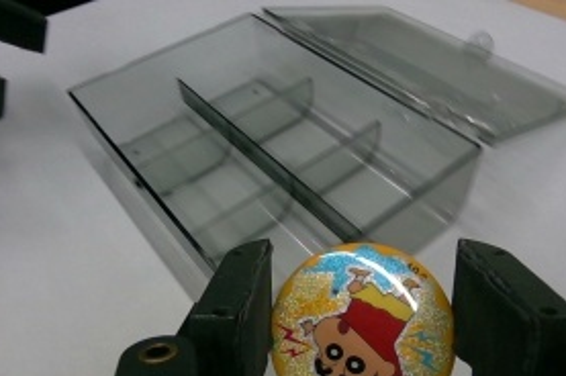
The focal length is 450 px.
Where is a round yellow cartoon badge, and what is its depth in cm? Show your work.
Pixel: (362, 321)
Opposite edges: (274, 338), (452, 338)
Size in the image = 452 - 274 = 178 px
Actual size ≈ 3.5 cm
Distance from the camera = focal length * actual size / size in the image = 450 * 3.5 / 178 = 8.8 cm
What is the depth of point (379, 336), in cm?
8.4
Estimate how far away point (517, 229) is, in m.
0.218
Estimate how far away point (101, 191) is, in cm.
25.4
